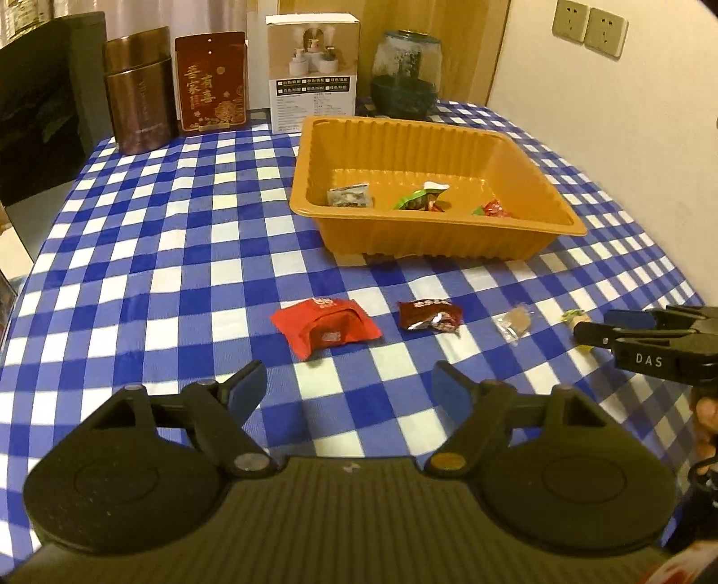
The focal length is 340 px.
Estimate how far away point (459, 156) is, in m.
0.41
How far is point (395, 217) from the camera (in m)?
0.24
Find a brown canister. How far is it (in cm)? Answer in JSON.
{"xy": [138, 61], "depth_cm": 33.1}
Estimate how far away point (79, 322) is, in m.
0.22
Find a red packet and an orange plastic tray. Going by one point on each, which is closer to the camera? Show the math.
Red packet: at (317, 323), depth ≈ 22.1 cm
Orange plastic tray: at (392, 155), depth ≈ 40.5 cm
Comparison: 22.1 < 40.5
Closer to the camera: red packet
